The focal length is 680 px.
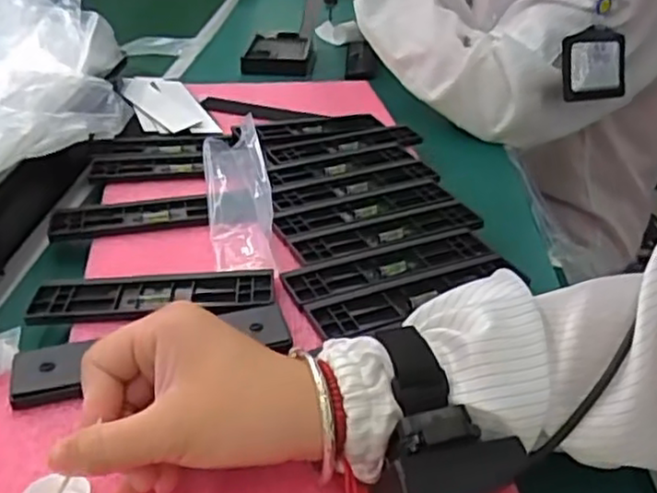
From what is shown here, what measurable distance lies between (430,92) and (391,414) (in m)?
0.536

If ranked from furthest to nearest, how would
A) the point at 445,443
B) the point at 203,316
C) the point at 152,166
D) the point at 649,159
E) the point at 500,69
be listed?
the point at 649,159 → the point at 500,69 → the point at 152,166 → the point at 203,316 → the point at 445,443

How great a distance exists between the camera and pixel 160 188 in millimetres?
638

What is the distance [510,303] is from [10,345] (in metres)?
0.313

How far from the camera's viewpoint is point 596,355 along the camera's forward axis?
34.3 centimetres

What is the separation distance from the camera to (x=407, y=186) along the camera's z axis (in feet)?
2.025

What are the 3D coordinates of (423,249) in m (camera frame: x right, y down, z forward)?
(0.074, 0.002, 0.525)

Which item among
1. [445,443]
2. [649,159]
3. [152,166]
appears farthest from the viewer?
[649,159]

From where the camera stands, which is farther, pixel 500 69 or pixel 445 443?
pixel 500 69

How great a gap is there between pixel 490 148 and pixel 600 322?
441mm

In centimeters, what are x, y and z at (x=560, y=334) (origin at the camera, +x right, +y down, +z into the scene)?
(12.1, 4.6, 34.8)

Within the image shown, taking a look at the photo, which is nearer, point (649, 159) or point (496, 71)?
point (496, 71)

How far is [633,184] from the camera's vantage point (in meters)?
0.965

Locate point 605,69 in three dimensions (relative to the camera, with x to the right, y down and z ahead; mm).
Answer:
(313, -200, 748)

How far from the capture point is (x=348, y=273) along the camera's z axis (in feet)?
1.641

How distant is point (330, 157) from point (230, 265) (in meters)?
0.209

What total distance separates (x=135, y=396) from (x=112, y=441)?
39 millimetres

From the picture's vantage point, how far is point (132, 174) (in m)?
0.645

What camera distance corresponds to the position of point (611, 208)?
3.186 feet

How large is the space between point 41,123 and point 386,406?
0.409 meters

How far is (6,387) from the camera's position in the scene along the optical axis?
413 mm

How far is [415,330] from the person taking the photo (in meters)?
0.356

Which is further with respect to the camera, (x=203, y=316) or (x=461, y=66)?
(x=461, y=66)
